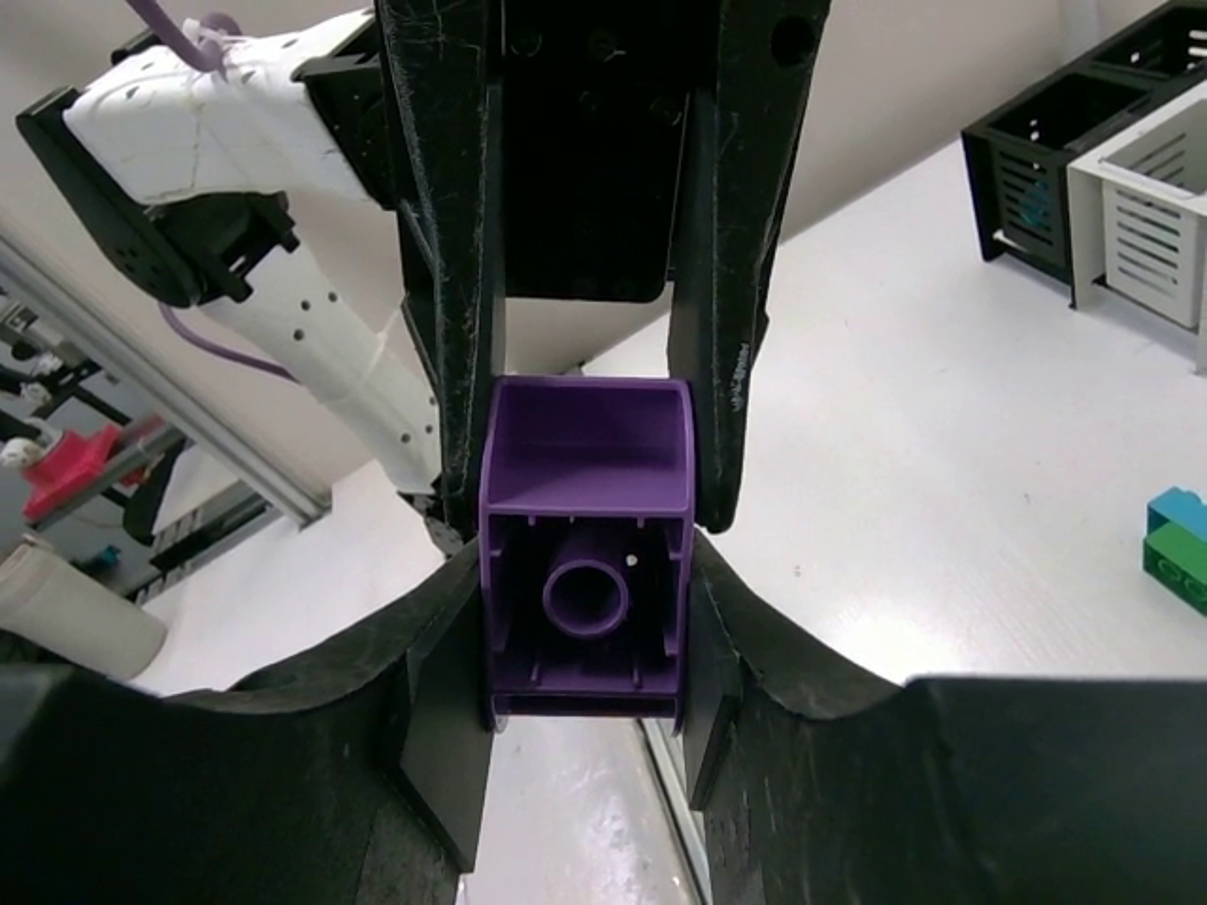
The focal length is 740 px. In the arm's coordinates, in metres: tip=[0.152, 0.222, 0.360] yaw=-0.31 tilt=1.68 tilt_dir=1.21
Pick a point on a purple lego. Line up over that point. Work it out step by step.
Purple lego: at (589, 472)
Where the gripper would land: (590, 542)
Offset right in the picture ≈ 0.013 m
Offset up in the picture ≈ -0.009 m (measured parallel to the ground, though from here the point appears above the landing spot)
Picture right, in the arm's axes = (cos(yaw), sin(yaw)) = (cos(-0.31), sin(-0.31)) = (0.952, -0.305)
Picture up, in the arm's axes = (-sin(yaw), cos(yaw)) = (0.305, 0.952)
Move = offset right * picture right + offset up * picture up = 0.013 * (0.952, -0.305) + (-0.009) * (0.305, 0.952) = (0.010, -0.013) m
Goal = tip + move = (0.152, 0.222) + (0.010, -0.013) = (0.162, 0.209) m
Length of the move = sqrt(0.010^2 + (-0.013)^2) = 0.016 m
Lined up before moving (within 0.02 m)? 0.016 < 0.02, so yes
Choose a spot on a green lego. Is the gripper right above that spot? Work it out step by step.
Green lego: at (1175, 555)
Where the gripper would land: (590, 542)
Offset right in the picture ≈ 0.187 m
Offset up in the picture ≈ 0.158 m
Picture right, in the arm's axes = (cos(yaw), sin(yaw)) = (cos(-0.31), sin(-0.31)) = (0.952, -0.305)
Picture up, in the arm's axes = (-sin(yaw), cos(yaw)) = (0.305, 0.952)
Move = offset right * picture right + offset up * picture up = 0.187 * (0.952, -0.305) + 0.158 * (0.305, 0.952) = (0.226, 0.093) m
Goal = tip + move = (0.152, 0.222) + (0.226, 0.093) = (0.378, 0.315) m
Length of the move = sqrt(0.226^2 + 0.093^2) = 0.244 m
Lined up (within 0.02 m)? 0.244 >= 0.02, so no
